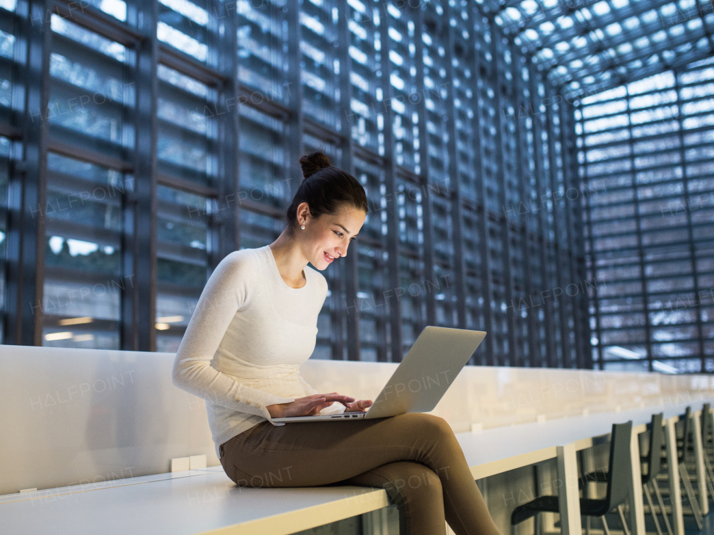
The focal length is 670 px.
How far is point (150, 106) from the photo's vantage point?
6.16 metres

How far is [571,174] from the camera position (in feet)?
60.2

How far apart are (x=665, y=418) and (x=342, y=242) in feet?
10.5

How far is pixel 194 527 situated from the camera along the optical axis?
3.06ft

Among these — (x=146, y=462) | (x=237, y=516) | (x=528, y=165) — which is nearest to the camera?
(x=237, y=516)

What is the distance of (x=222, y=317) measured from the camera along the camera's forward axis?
55.8 inches

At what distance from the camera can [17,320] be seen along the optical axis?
16.7ft

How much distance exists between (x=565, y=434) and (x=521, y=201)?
1229 centimetres

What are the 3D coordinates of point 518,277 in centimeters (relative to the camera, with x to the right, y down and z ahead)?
(339, 22, 1420)

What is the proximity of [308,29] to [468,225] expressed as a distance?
5.13 metres

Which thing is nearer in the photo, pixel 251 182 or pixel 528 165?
pixel 251 182

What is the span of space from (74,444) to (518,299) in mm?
13042

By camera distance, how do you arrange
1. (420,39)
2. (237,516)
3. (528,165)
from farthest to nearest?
(528,165) → (420,39) → (237,516)

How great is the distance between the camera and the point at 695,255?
56.5 feet

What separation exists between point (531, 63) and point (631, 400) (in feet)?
37.6

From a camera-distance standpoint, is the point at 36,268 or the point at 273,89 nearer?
the point at 36,268

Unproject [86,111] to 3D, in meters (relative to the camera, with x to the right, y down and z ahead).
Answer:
(-2.42, -1.40, 5.91)

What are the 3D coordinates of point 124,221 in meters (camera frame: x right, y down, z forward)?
(-2.16, -0.43, 6.17)

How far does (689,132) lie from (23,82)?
16407 millimetres

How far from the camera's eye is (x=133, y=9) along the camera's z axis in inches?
250

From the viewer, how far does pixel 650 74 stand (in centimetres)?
1789

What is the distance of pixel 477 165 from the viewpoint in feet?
41.2

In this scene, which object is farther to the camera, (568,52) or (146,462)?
(568,52)
